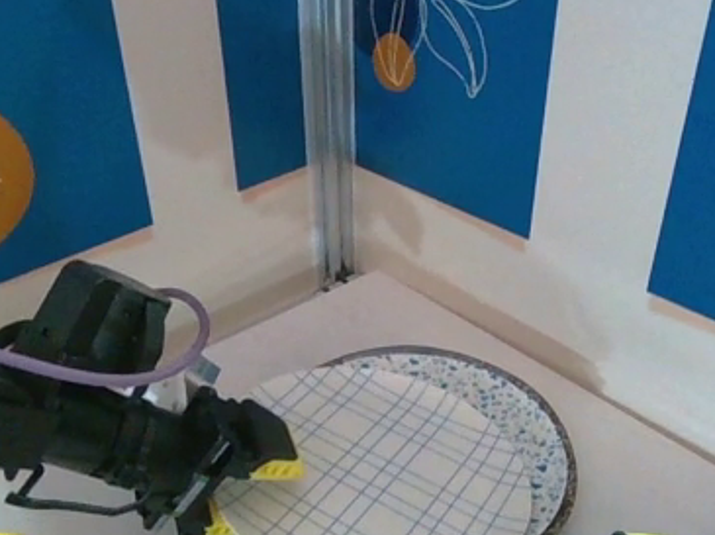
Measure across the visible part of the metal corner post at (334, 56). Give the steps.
Real size ~ 5.5 cm
Endpoints: (302, 57), (353, 56)
Size in the image = sqrt((353 - 302)**2 + (57 - 56)**2) = 51 px
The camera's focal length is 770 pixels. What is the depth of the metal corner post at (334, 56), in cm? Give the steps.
Distance = focal length * real size / size in the image = 770 * 5.5 / 51 = 83.0 cm
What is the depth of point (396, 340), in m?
0.824
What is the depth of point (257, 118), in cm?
83.6
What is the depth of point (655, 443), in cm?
67.9
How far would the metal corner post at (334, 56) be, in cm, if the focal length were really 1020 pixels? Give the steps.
Distance = focal length * real size / size in the image = 1020 * 5.5 / 51 = 110.0 cm
